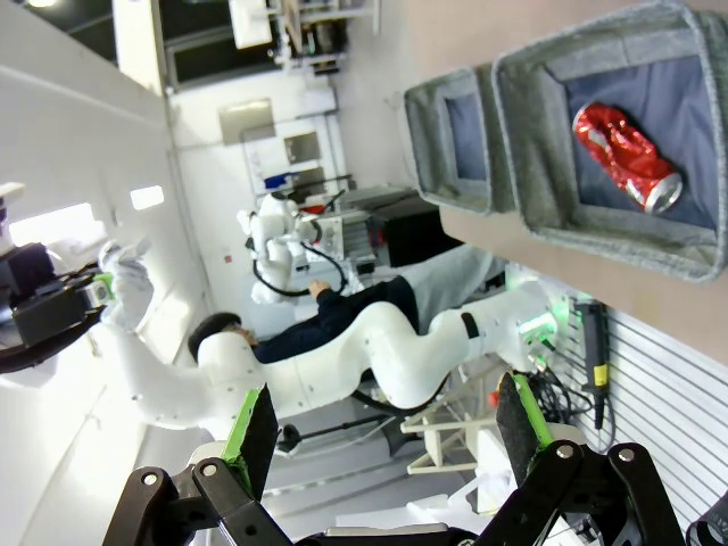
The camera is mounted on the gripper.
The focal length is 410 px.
| viewer distance to point (64, 56) | 2.34 m. |
| point (362, 465) / point (130, 458) distance | 1.97 m. |
| point (540, 88) distance from point (670, 196) | 0.22 m. |
| viewer distance to point (670, 196) | 0.30 m. |
| distance between point (64, 56) and point (79, 415) | 2.71 m. |
| nearer of point (469, 333) and point (79, 415) | Point (469, 333). |
| camera distance point (130, 458) minus point (540, 88) | 1.76 m. |
| camera depth of point (362, 465) | 3.43 m. |
